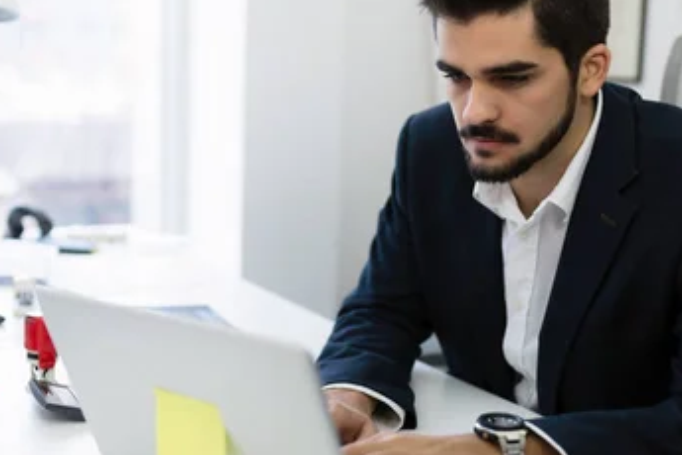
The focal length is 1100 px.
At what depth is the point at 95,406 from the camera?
109cm

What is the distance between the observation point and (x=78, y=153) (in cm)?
328

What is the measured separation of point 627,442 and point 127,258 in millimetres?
1500

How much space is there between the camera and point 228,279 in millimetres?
2241

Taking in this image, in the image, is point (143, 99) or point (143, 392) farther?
point (143, 99)

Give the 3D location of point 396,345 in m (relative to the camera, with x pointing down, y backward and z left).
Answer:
(0.17, -1.57, -0.08)

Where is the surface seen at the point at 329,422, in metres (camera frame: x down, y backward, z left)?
(0.16, -0.87, 0.01)

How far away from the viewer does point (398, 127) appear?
335 cm

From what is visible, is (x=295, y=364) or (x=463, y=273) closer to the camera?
(x=295, y=364)

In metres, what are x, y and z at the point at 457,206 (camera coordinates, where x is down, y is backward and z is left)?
(-0.03, -1.59, -0.17)

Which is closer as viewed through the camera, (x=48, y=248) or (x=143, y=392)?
(x=143, y=392)

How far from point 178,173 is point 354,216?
575 millimetres

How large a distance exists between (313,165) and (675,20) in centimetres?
108

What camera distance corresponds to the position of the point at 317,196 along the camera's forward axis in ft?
10.6

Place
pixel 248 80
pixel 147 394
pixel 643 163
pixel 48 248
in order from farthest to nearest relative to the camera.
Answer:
pixel 248 80 → pixel 48 248 → pixel 643 163 → pixel 147 394

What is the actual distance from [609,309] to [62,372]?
0.76 m

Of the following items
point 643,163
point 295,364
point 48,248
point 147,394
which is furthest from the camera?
point 48,248

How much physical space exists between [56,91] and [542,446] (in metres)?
2.40

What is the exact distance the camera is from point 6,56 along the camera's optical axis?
313 centimetres

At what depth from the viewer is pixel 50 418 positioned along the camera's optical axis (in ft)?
4.53

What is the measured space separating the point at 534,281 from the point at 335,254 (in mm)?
1790

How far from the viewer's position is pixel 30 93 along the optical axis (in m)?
3.18

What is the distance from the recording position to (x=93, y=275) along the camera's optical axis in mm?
2236
